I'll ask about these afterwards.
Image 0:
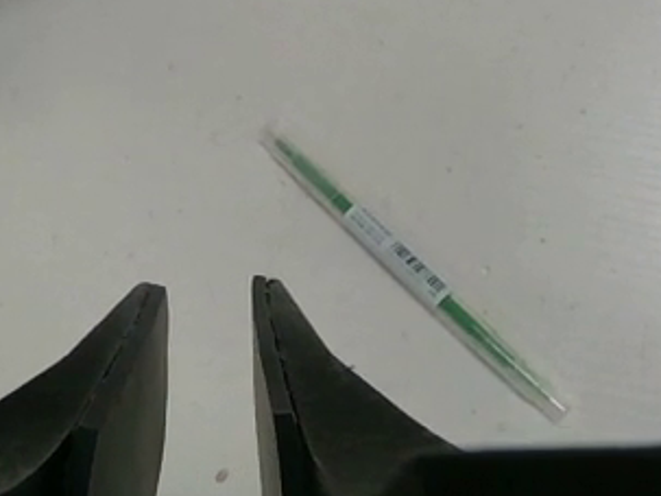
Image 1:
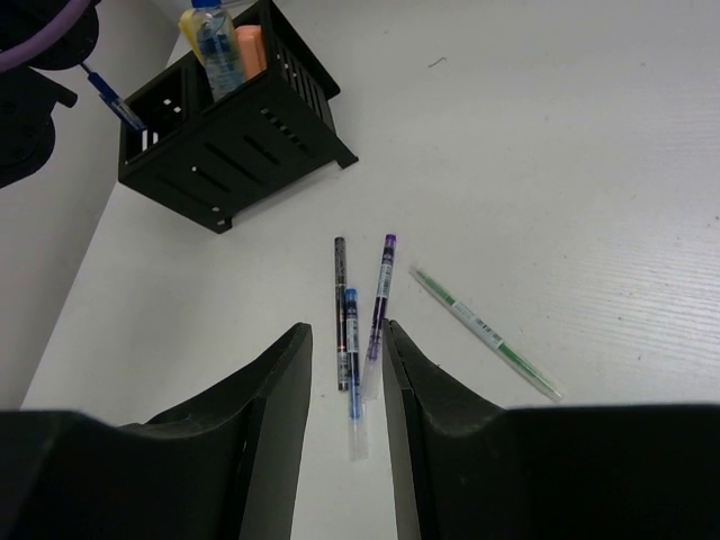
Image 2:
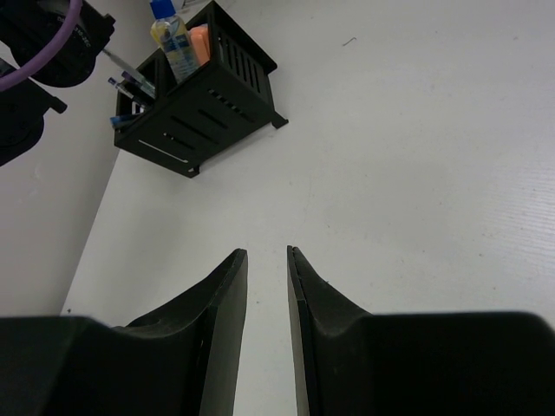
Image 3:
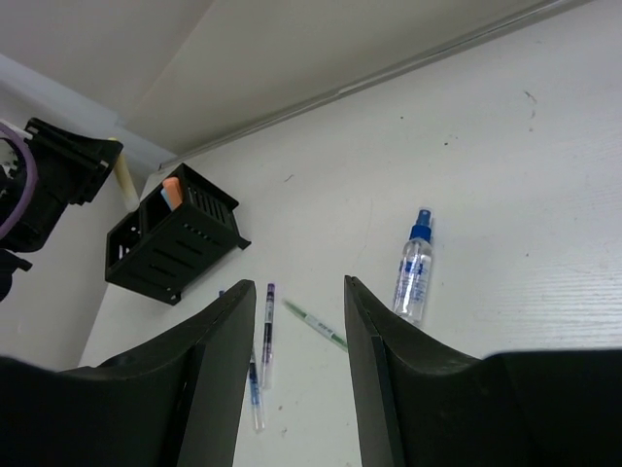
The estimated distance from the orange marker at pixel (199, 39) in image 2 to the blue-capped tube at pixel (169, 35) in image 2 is 3.2cm.
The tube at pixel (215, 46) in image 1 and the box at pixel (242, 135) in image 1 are 7.2cm apart.
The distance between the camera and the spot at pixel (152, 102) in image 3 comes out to 81.4cm.
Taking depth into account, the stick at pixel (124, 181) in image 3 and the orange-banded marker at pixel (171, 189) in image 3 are 6.4cm apart.
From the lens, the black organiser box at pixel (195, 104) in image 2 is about 39.3cm away.
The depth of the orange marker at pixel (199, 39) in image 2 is 37.4cm.
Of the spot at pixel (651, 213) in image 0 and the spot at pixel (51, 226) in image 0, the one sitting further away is the spot at pixel (51, 226) in image 0.
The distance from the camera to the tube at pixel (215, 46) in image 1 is 36.2cm.
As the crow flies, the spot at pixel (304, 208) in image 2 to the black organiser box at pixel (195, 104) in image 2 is 17.3cm.
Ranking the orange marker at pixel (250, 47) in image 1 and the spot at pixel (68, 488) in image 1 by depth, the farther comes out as the orange marker at pixel (250, 47) in image 1.
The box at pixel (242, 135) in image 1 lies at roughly 38.7cm from the camera.
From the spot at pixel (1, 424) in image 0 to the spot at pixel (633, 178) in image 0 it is 25.4cm.
